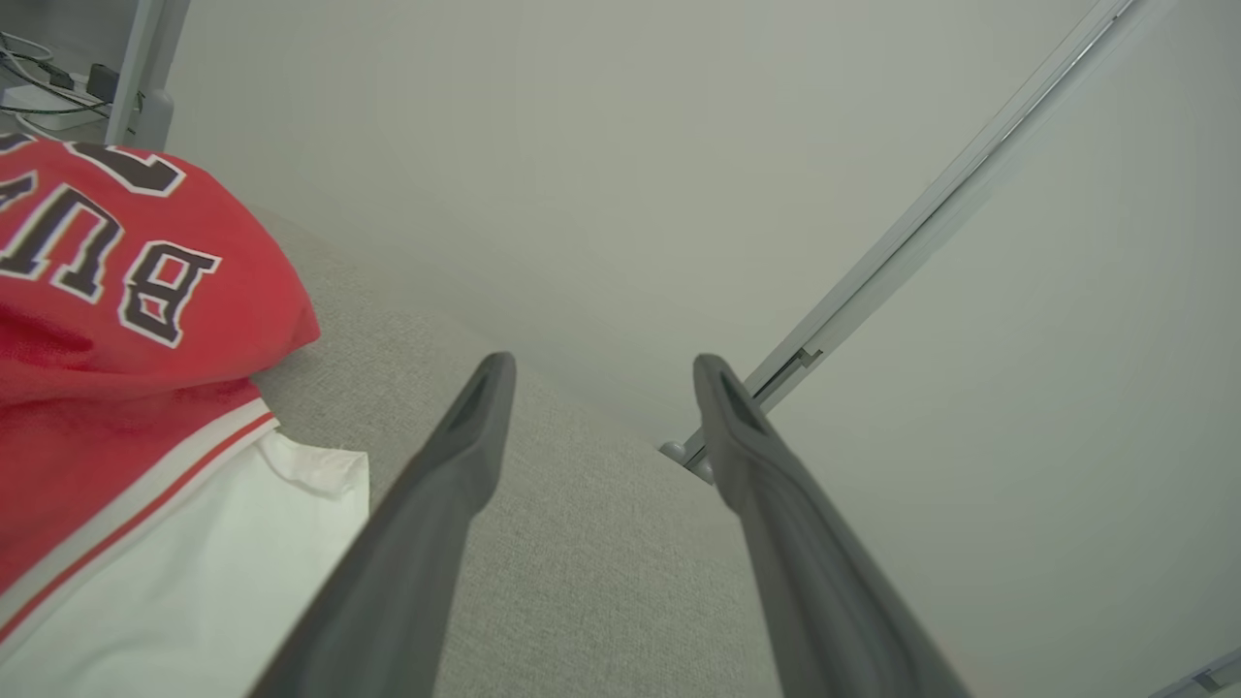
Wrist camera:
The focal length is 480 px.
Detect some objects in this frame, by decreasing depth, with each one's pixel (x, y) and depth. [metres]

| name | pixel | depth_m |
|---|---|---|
| black power adapter | [102, 83] | 0.893 |
| white cloth | [201, 604] | 0.169 |

